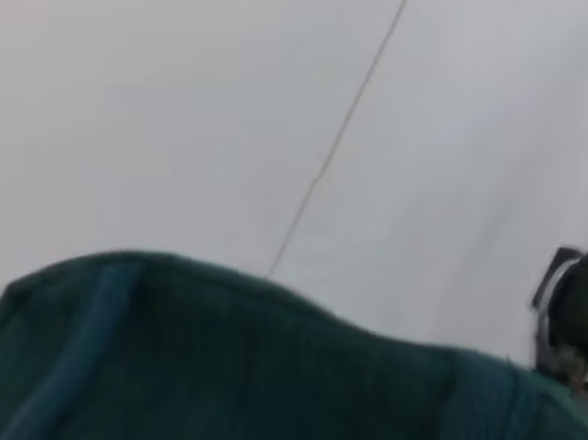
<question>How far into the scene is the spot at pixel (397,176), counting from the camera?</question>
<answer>742 millimetres</answer>
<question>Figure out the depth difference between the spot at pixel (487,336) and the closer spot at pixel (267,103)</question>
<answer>419 millimetres</answer>
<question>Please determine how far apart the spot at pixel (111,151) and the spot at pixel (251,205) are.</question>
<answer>132 millimetres</answer>
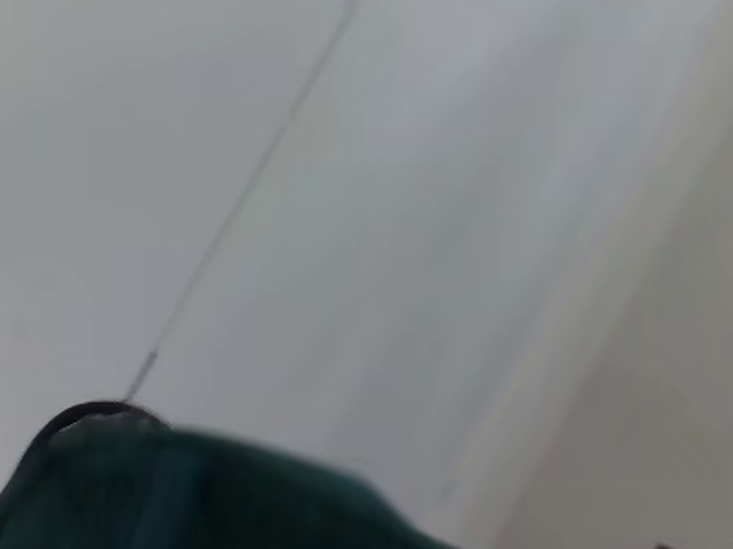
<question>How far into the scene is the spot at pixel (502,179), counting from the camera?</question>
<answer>1031 millimetres</answer>
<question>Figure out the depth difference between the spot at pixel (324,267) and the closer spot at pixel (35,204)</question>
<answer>274 millimetres</answer>
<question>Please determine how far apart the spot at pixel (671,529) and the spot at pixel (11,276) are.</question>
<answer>1188 millimetres</answer>
